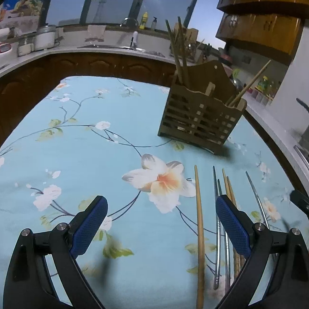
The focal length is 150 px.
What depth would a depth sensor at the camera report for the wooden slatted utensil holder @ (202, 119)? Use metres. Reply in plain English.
About 0.266 metres from the camera.
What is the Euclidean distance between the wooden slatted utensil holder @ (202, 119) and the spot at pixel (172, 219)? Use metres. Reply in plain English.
I get 0.189 metres.
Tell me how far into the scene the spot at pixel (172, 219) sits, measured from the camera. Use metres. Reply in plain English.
It's roughly 0.183 metres from the lens.
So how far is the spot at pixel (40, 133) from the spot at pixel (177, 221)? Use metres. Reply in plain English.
The distance is about 0.294 metres.
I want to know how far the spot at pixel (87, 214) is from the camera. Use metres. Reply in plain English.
Looks like 0.082 metres.
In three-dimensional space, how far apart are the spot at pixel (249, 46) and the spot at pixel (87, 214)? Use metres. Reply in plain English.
1.713 metres or so.
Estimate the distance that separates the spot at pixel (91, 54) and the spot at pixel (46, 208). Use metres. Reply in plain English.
They're about 1.271 metres apart.
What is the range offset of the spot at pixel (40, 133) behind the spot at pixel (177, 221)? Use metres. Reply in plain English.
Something like 0.045 metres.
